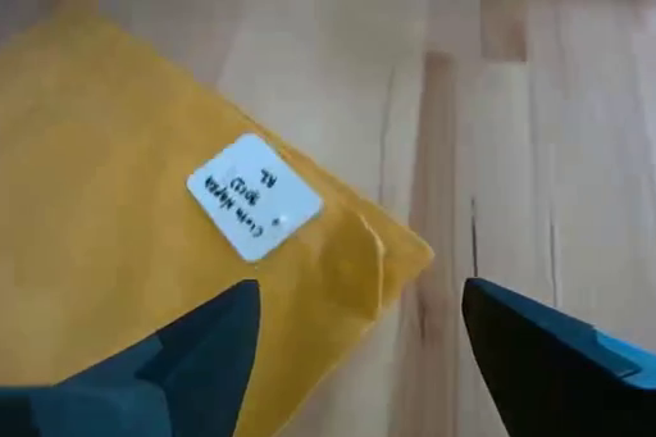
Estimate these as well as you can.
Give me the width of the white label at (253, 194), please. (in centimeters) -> 3.9 centimeters
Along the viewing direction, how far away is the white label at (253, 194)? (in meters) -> 0.174 meters
